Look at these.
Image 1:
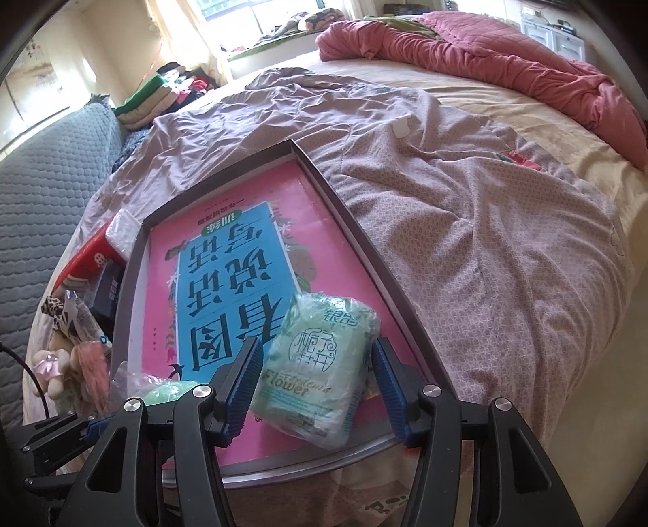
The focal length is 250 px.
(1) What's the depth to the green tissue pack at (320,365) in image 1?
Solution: 11.3cm.
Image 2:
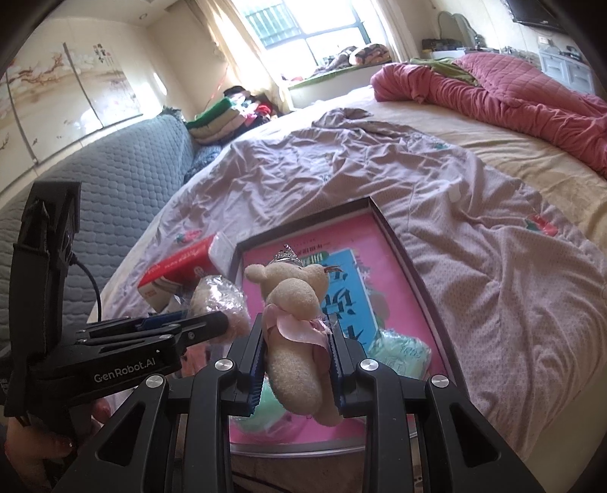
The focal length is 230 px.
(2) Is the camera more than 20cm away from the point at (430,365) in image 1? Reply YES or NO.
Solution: NO.
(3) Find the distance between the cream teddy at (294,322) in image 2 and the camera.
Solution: 9.5cm.
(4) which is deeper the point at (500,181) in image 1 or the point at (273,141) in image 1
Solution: The point at (273,141) in image 1.
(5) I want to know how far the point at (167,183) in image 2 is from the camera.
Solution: 116.9cm.
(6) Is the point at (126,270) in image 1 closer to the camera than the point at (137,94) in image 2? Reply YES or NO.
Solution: YES.
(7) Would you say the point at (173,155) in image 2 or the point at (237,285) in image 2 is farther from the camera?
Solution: The point at (173,155) in image 2.
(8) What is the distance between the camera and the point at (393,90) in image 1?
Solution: 35.1cm.
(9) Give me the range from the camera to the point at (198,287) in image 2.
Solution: 19.4cm.
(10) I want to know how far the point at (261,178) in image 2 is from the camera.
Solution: 61.7cm.
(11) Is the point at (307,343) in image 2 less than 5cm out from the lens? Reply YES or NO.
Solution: NO.
